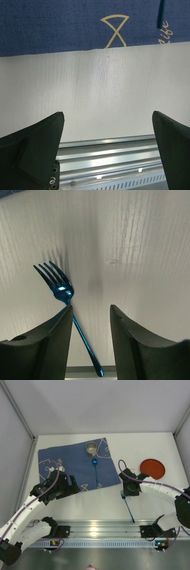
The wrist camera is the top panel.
fingertips to the cloth near (77, 24): 0.155 m
